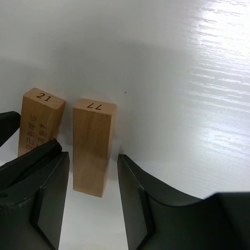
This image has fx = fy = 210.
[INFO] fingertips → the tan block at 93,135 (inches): 1.0
